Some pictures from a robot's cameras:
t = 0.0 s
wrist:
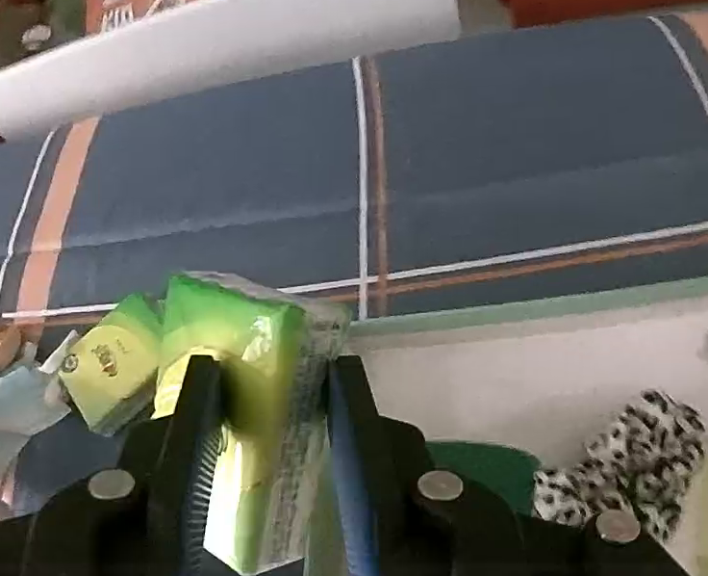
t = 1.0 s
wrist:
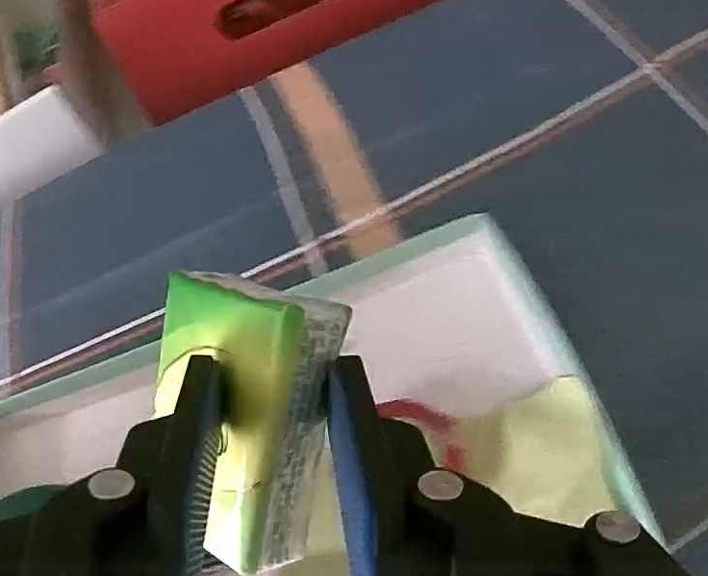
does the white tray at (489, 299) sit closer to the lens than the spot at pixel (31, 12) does Yes
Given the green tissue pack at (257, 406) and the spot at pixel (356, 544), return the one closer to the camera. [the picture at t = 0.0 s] spot at pixel (356, 544)
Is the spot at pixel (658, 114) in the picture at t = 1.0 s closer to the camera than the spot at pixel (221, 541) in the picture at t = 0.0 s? No
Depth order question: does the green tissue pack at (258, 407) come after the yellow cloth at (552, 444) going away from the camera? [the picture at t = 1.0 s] No
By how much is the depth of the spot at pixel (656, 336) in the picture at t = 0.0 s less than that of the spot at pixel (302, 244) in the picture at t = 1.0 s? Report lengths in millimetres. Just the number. 79
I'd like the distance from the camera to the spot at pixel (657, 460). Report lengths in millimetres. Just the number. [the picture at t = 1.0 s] 229
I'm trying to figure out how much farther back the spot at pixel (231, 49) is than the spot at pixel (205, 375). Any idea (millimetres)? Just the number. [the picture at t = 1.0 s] 347
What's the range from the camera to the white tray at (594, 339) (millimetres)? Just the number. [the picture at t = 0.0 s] 248
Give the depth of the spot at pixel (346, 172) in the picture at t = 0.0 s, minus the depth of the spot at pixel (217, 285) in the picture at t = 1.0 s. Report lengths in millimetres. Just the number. 187
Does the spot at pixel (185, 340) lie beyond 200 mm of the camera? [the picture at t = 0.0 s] No
